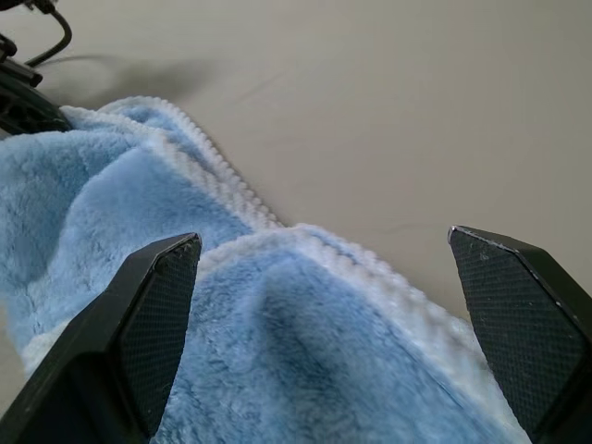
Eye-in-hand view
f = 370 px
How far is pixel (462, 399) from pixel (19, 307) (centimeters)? 14.8 centimeters.
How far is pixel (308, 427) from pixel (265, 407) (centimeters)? 1.2 centimeters.
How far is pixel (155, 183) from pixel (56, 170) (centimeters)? 4.7 centimeters.
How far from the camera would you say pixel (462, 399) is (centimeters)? 8.6 centimeters.
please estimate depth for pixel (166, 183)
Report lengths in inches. 6.0 inches.
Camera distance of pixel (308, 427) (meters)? 0.094 meters.
